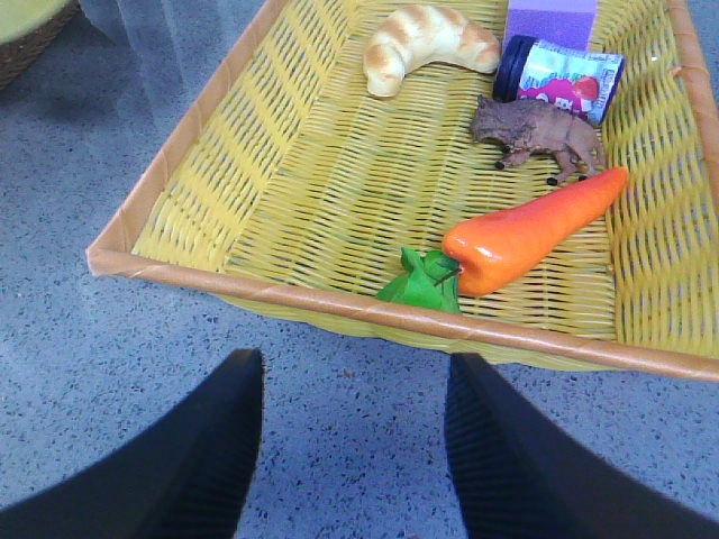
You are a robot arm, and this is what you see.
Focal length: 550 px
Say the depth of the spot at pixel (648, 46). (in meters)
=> About 0.402 meters from the camera.
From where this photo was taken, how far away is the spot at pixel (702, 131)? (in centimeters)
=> Roughly 30.6 centimeters.
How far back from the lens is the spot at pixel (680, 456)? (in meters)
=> Estimated at 0.264 meters.
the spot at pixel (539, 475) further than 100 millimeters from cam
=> no
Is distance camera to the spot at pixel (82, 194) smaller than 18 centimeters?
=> no
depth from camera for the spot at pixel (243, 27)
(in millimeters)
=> Estimated at 502 millimeters.
